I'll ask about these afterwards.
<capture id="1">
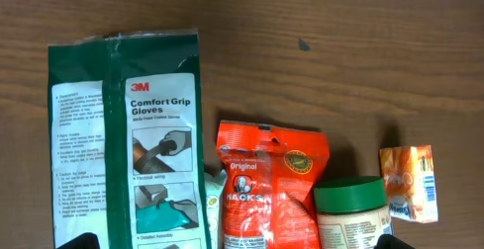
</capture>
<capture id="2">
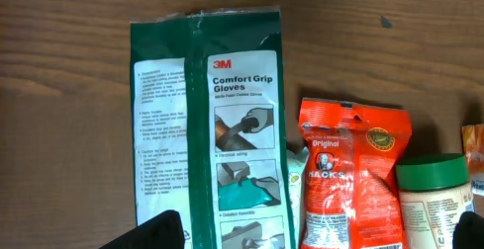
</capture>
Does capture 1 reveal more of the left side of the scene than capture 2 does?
No.

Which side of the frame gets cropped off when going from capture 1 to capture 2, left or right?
Right.

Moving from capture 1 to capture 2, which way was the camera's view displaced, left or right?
Left.

